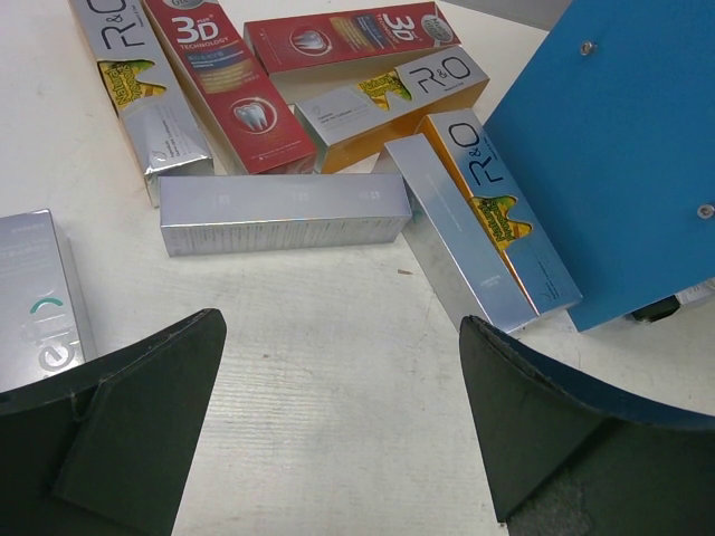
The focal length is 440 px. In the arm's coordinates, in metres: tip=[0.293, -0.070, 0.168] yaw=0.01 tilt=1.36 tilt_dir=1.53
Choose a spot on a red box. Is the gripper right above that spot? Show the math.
Red box: pixel (311, 55)
Where the gripper would land: (290, 403)
Offset right in the picture ≈ -0.010 m (measured parallel to the ground, though from here the point appears right of the landing spot)
Offset up in the picture ≈ 0.269 m
Picture right, in the arm's axes = (cos(yaw), sin(yaw)) = (cos(0.01), sin(0.01)) = (1.000, 0.010)
Picture up, in the arm's axes = (-sin(yaw), cos(yaw)) = (-0.010, 1.000)
Move = offset right × picture right + offset up × picture up = -0.010 × (1.000, 0.010) + 0.269 × (-0.010, 1.000) = (-0.013, 0.269) m
Target = tip + move = (0.293, -0.070) + (-0.013, 0.269) = (0.280, 0.199) m
Length of the move = √((-0.013)² + 0.269²) = 0.269 m
Lined up (within 0.02 m)? 0.269 ≥ 0.02, so no
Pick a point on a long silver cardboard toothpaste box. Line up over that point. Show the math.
Long silver cardboard toothpaste box: pixel (247, 212)
Where the gripper would land: (290, 403)
Offset right in the picture ≈ -0.042 m
Offset up in the picture ≈ 0.109 m
Picture right, in the arm's axes = (cos(yaw), sin(yaw)) = (cos(0.01), sin(0.01)) = (1.000, 0.010)
Picture up, in the arm's axes = (-sin(yaw), cos(yaw)) = (-0.010, 1.000)
Move = offset right × picture right + offset up × picture up = -0.042 × (1.000, 0.010) + 0.109 × (-0.010, 1.000) = (-0.043, 0.109) m
Target = tip + move = (0.293, -0.070) + (-0.043, 0.109) = (0.250, 0.039) m
Length of the move = √((-0.043)² + 0.109²) = 0.117 m
Lined up already (within 0.02 m)? 0.117 ≥ 0.02, so no
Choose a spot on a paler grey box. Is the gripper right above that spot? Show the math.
Paler grey box: pixel (170, 145)
Where the gripper would land: (290, 403)
Offset right in the picture ≈ -0.097 m
Offset up in the picture ≈ 0.154 m
Picture right, in the arm's axes = (cos(yaw), sin(yaw)) = (cos(0.01), sin(0.01)) = (1.000, 0.010)
Picture up, in the arm's axes = (-sin(yaw), cos(yaw)) = (-0.010, 1.000)
Move = offset right × picture right + offset up × picture up = -0.097 × (1.000, 0.010) + 0.154 × (-0.010, 1.000) = (-0.099, 0.153) m
Target = tip + move = (0.293, -0.070) + (-0.099, 0.153) = (0.194, 0.083) m
Length of the move = √((-0.099)² + 0.153²) = 0.182 m
Lined up (within 0.02 m)? 0.182 ≥ 0.02, so no
